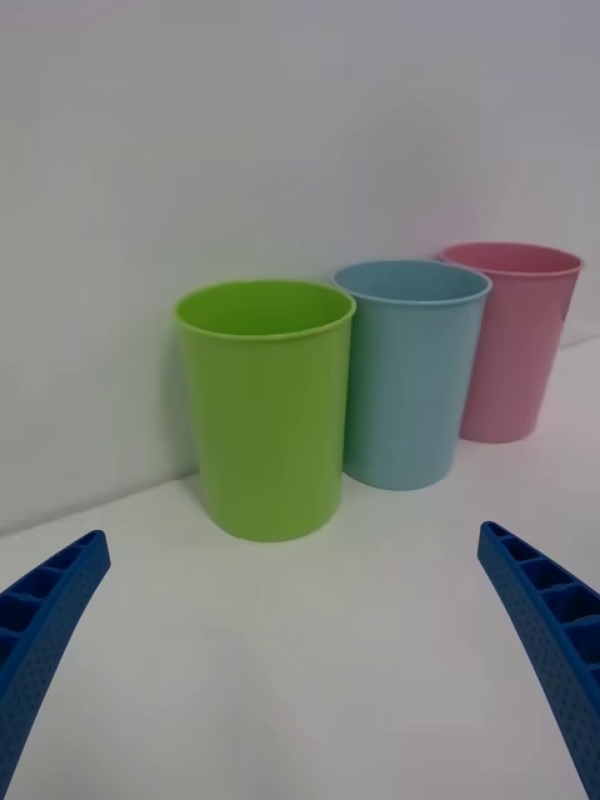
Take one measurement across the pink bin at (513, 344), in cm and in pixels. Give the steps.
Real size: about 26.8 cm
Opposite edges: (508, 243), (508, 443)
Size in the image = 443 - 243 = 200 px
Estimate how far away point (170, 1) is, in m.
0.39
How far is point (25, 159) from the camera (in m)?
0.39
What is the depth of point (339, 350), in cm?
42.7
